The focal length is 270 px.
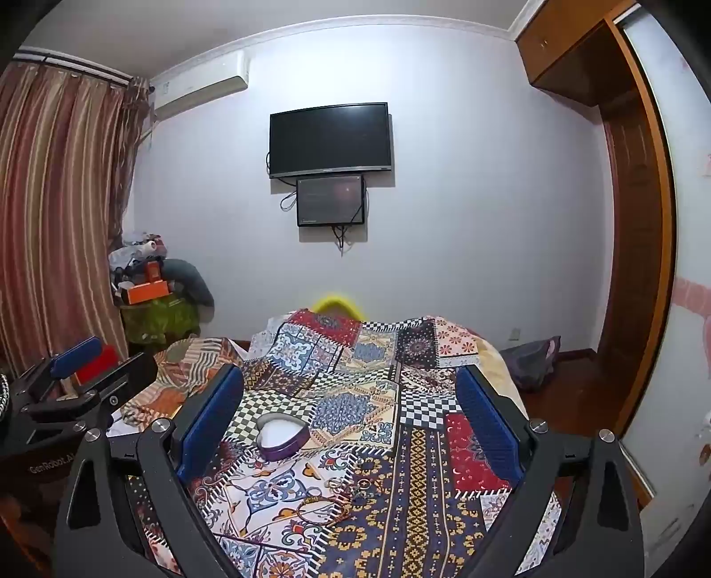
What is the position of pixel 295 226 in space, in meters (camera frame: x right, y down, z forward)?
(-0.314, -0.417, 1.650)

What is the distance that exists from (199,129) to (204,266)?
1052mm

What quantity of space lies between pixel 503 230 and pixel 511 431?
5.714ft

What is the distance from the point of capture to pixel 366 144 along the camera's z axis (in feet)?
4.652

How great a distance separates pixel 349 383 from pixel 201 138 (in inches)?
77.24

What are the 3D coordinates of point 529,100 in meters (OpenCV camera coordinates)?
(1.271, -1.341, 1.223)

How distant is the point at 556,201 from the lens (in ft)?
4.492

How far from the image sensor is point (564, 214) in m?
1.380

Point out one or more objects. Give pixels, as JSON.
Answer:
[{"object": "thin bangle", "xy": [323, 508]}]

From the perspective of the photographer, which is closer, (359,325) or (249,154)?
(359,325)

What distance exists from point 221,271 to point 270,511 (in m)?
1.762

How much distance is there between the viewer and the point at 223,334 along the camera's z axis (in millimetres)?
1894

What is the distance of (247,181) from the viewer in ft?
5.299

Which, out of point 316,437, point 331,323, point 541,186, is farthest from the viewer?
point 541,186

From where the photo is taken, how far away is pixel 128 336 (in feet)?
4.847

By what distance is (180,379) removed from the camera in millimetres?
976

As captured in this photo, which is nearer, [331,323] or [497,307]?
[331,323]

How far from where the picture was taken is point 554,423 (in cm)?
106.2
